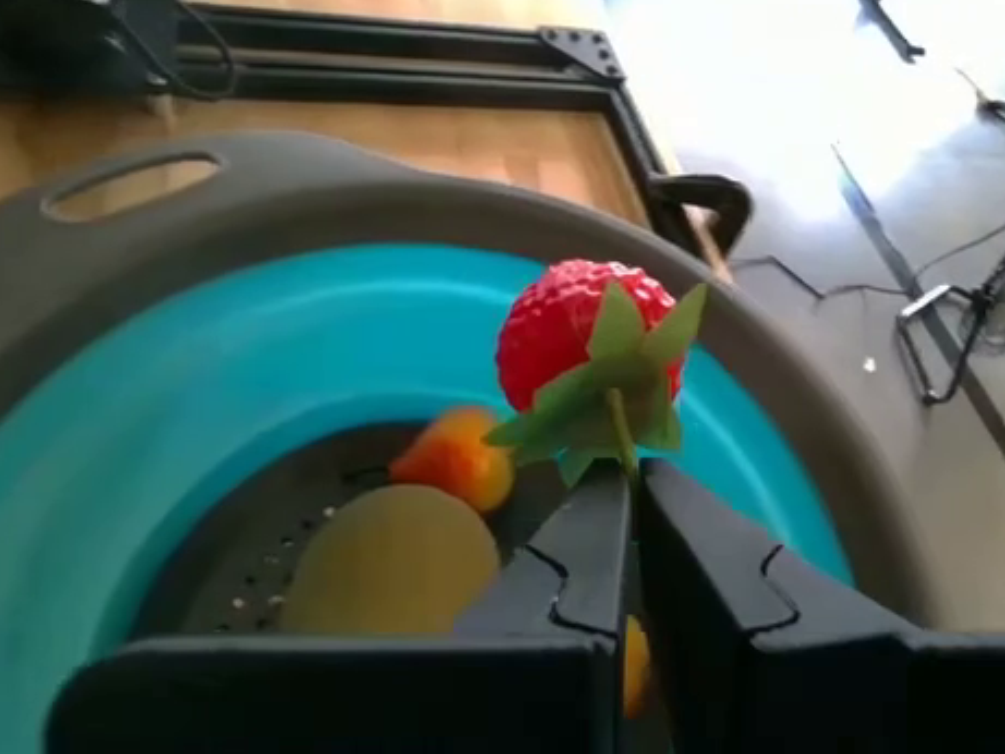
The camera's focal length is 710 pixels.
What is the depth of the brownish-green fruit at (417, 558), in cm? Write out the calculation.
Physical span ≈ 4.3 cm
Endpoints: (300, 561), (498, 557)
Span in the image = sqrt((498 - 300)^2 + (561 - 557)^2) = 198 px
Distance = focal length * physical span / span in the image = 710 * 4.3 / 198 = 15.4 cm
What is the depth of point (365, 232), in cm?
16.6
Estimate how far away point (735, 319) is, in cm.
17.2
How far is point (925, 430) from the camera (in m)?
1.644
